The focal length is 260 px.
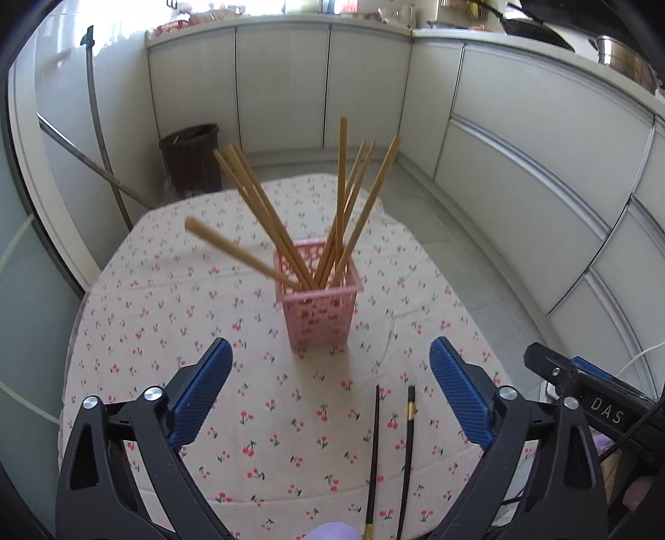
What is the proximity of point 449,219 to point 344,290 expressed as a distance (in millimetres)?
927

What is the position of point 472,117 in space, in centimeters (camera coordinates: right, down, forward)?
(49.4, -54.3, 68.4)

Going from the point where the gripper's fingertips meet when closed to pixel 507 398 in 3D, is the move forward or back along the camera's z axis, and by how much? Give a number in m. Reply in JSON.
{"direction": "back", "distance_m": 0.068}

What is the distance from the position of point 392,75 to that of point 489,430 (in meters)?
1.35

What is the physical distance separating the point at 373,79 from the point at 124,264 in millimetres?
1216

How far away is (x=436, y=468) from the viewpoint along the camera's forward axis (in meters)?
0.19

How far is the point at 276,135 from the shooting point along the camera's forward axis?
1.07 metres

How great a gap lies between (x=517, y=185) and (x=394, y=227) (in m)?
0.49

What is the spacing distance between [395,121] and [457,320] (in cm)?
119.1

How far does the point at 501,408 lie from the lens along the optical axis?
0.06 m

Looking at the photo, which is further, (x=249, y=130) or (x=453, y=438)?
(x=249, y=130)

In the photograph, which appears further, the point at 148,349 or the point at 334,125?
the point at 334,125

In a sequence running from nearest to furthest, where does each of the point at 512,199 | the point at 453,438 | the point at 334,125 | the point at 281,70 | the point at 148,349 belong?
the point at 453,438, the point at 148,349, the point at 512,199, the point at 281,70, the point at 334,125

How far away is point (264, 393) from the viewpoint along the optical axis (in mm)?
248

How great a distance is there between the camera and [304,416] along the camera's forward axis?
235 millimetres

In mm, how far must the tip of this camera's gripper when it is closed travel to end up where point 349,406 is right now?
159

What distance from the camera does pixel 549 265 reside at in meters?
0.52

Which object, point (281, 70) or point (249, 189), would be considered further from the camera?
point (281, 70)

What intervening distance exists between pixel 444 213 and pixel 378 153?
1.752 ft

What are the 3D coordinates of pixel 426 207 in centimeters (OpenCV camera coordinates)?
(40.2, -27.3, 102.5)

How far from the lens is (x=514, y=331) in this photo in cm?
61.0

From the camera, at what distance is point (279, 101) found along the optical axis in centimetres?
94.9

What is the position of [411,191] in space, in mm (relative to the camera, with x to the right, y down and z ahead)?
(367, -372, 1115)

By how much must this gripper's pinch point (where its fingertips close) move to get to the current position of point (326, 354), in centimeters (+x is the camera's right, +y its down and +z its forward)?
(-0.6, 6.1, 15.7)

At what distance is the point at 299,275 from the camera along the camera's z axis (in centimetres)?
25.7

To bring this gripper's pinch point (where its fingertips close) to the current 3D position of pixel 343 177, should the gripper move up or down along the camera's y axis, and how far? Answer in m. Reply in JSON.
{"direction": "up", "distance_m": 0.126}

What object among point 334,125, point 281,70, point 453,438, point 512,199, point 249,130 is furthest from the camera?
point 334,125
